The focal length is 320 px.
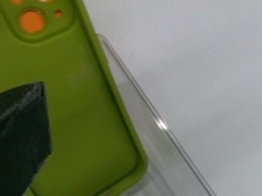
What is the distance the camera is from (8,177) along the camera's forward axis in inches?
2.88

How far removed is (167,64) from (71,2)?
12.5cm

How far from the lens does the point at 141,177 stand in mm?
231

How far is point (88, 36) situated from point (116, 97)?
1.67 inches

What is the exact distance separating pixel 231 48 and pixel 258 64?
29mm

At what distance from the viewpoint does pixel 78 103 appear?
20.1 cm

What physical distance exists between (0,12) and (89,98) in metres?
0.069

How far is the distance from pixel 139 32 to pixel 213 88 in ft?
0.291

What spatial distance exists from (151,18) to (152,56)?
0.046m

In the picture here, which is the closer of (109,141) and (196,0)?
(109,141)

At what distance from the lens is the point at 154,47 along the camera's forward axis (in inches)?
11.54

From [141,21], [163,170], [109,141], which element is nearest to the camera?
[109,141]

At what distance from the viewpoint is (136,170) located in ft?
0.763

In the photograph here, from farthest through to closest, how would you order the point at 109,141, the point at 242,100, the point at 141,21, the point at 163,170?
the point at 141,21 → the point at 242,100 → the point at 163,170 → the point at 109,141

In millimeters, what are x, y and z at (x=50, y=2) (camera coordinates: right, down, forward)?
(-44, -53, 177)

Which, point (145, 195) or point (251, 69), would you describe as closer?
point (145, 195)

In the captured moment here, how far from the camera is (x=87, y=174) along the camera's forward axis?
220 millimetres

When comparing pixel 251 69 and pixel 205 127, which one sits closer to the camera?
pixel 205 127

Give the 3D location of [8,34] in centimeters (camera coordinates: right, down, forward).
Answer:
(-6.5, -3.4, 17.7)

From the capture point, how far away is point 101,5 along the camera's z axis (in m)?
0.322

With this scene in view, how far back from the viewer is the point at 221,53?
28.7cm

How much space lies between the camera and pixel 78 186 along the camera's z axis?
0.723 feet

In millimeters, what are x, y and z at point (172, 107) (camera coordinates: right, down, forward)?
(35, 8, 263)
